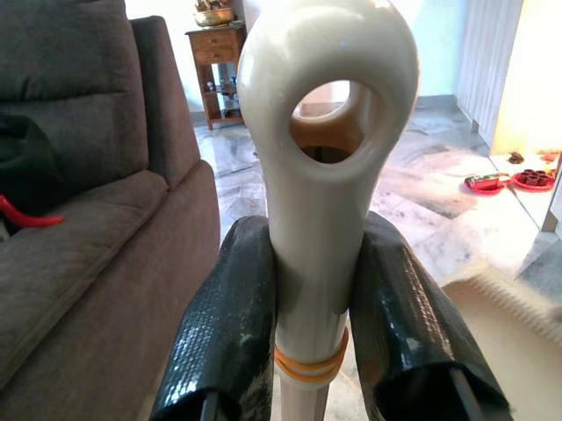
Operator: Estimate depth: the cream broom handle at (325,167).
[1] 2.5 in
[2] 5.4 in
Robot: 1
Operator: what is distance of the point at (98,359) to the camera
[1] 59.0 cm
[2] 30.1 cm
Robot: 1
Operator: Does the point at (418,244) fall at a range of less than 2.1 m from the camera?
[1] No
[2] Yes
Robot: 2
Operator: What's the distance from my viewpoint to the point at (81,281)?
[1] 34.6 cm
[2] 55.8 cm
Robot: 2
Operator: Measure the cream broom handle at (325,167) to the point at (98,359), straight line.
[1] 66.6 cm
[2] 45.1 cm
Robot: 1
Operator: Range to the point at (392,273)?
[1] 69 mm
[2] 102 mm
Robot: 1
